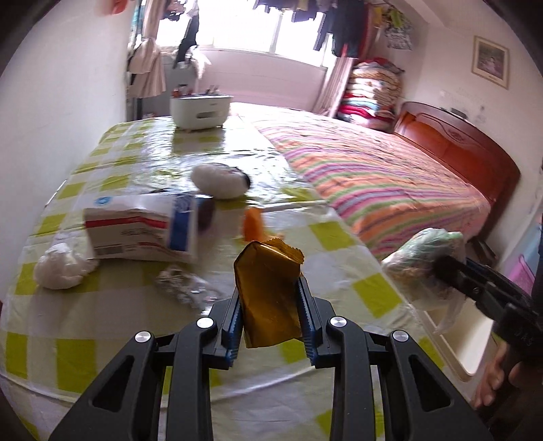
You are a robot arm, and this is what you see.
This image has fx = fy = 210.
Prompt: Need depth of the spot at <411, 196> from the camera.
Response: ~19.5 inches

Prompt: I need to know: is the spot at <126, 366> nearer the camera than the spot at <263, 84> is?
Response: yep

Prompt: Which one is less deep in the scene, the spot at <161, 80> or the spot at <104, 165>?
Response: the spot at <104, 165>

